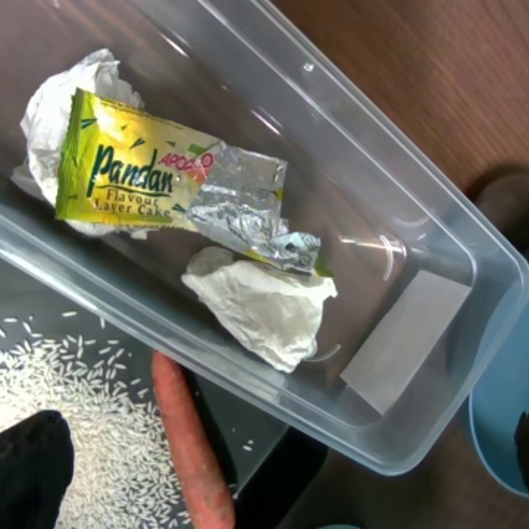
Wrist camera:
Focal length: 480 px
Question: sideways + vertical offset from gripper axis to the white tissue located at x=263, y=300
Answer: 1 centimeter left; 6 centimeters down

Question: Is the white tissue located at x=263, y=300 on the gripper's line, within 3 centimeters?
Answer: no

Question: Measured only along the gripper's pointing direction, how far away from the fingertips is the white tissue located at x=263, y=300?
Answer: 16 centimeters

